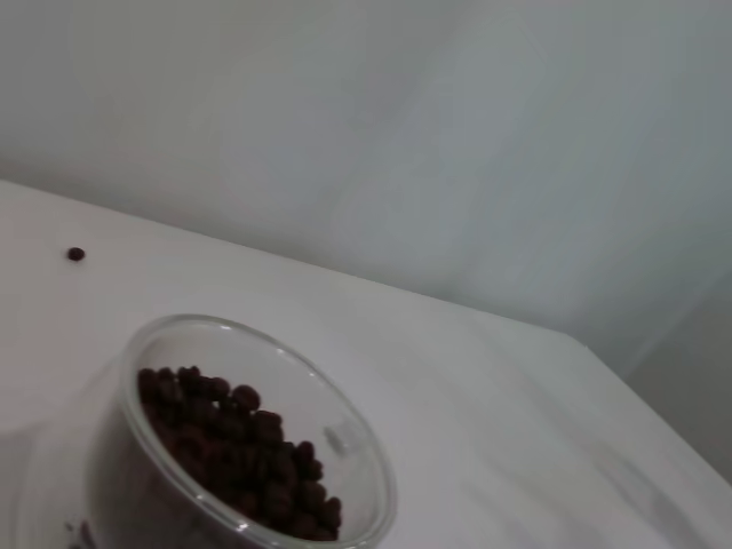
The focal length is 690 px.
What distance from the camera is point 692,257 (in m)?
0.94

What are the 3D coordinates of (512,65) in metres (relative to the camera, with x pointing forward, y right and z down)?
(0.543, 0.120, -0.164)

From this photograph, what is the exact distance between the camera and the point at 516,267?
736 mm

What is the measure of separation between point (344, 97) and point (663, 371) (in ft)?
2.37

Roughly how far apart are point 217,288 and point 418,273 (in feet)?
0.91

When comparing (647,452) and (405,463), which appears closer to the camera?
(405,463)

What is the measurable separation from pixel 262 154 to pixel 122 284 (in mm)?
149

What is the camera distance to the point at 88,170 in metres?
0.41

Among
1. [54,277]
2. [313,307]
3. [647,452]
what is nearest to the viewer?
[54,277]

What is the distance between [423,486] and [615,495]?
238 mm

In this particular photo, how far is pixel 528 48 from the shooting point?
1.771ft

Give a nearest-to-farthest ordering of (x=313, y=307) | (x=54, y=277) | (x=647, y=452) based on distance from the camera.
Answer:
(x=54, y=277)
(x=313, y=307)
(x=647, y=452)

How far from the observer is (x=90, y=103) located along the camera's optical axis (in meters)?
0.38

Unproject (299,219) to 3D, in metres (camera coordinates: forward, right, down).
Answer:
(0.525, -0.045, -0.044)

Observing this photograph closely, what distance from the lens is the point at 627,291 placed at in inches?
35.62

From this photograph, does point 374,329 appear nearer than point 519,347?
Yes

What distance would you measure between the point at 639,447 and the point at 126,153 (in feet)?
1.79

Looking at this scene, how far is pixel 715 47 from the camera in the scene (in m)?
0.66

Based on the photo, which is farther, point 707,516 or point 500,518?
point 707,516

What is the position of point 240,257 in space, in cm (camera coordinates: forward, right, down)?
(47.0, -7.9, -1.3)

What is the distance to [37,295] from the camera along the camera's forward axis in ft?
1.02

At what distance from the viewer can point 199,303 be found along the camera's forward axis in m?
0.39

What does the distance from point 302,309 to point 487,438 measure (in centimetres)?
15.6
